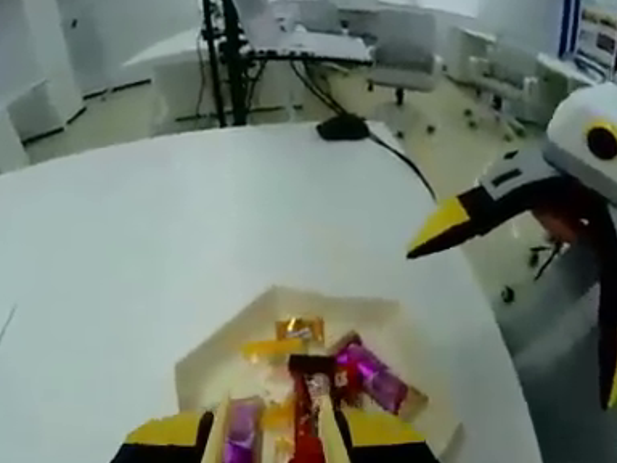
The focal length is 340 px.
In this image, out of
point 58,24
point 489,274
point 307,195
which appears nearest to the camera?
point 307,195

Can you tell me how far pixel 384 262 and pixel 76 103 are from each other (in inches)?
173.90

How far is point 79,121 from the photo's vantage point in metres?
3.205

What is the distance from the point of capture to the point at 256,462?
0.637 feet

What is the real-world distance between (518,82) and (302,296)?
3.229 meters

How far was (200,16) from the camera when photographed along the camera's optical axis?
11.249 ft

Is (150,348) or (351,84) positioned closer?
(150,348)

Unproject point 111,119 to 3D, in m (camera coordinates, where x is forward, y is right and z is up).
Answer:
(3.019, -2.019, 1.243)

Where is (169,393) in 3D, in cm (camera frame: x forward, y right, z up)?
(24.9, -11.7, -13.7)

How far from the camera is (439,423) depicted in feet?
0.696

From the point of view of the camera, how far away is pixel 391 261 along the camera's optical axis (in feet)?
1.217

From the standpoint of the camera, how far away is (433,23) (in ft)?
7.052

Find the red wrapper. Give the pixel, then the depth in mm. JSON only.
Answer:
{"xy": [306, 442], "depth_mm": 192}

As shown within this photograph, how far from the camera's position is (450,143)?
7.613ft

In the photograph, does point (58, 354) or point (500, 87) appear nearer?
point (58, 354)

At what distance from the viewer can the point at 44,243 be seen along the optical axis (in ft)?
1.321

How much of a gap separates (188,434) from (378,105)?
3079 mm

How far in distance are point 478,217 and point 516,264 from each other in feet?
5.047
